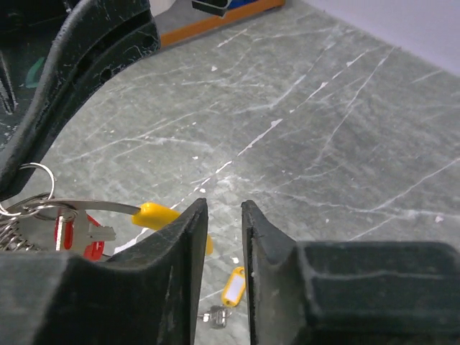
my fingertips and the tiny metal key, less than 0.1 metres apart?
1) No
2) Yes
1
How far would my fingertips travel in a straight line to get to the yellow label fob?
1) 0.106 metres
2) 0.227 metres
2
